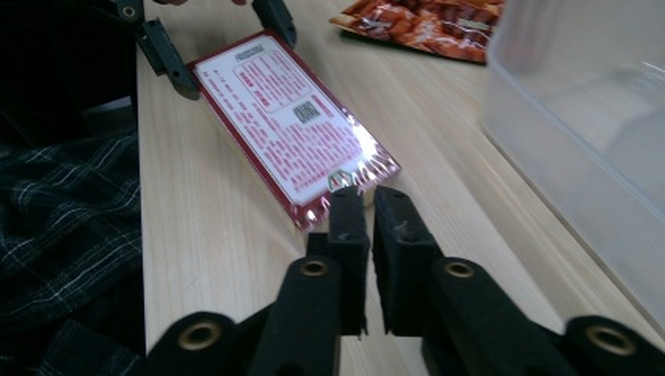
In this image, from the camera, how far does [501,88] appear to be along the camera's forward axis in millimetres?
170

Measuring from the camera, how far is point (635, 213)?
0.12 meters

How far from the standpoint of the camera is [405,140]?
0.700 feet

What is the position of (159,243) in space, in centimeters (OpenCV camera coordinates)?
(-9.7, 3.1, 19.0)

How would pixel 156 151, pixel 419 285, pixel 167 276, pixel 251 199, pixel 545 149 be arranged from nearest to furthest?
1. pixel 419 285
2. pixel 545 149
3. pixel 167 276
4. pixel 251 199
5. pixel 156 151

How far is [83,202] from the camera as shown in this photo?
0.846ft

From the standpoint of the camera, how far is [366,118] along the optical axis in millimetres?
229

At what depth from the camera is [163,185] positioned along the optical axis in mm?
214

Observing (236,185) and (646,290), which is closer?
(646,290)

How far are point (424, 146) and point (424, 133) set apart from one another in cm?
1.1

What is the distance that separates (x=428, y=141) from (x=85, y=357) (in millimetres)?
234

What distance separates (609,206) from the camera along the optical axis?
133mm

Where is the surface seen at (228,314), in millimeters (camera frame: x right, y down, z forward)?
(-50, 60, 162)

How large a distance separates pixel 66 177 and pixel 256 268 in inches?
8.08

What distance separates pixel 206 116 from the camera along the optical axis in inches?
9.79

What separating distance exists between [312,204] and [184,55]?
0.732 feet
